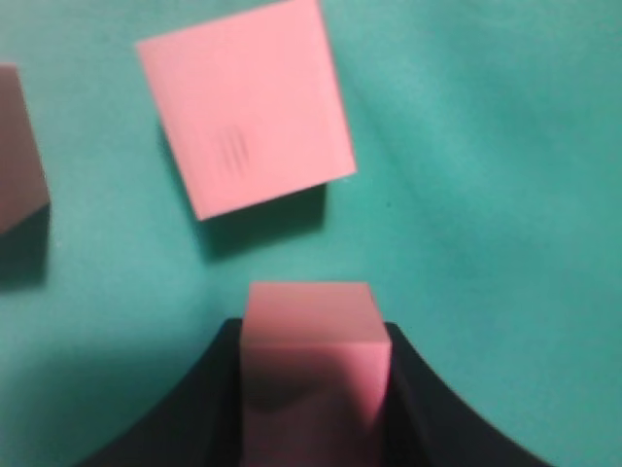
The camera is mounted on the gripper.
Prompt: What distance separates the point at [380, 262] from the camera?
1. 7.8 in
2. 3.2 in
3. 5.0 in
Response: 3.

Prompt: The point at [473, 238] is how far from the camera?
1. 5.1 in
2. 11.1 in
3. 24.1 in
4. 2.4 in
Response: 1.

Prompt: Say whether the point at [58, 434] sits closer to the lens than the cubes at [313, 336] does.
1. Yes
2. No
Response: 2.

